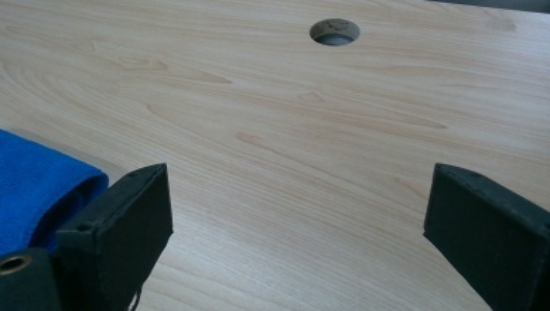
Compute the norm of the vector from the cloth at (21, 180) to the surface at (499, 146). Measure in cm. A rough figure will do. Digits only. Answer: 31
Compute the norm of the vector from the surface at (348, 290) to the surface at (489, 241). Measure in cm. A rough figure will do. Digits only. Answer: 10
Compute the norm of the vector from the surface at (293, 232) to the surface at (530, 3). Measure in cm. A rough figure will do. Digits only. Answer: 171
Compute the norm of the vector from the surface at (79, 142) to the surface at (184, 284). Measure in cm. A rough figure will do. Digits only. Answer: 15
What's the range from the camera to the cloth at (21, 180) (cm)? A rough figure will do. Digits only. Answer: 19
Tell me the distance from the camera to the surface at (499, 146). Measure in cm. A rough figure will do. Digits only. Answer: 21
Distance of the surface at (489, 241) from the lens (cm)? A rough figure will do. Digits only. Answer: 7
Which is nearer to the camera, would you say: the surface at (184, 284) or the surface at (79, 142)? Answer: surface at (184, 284)
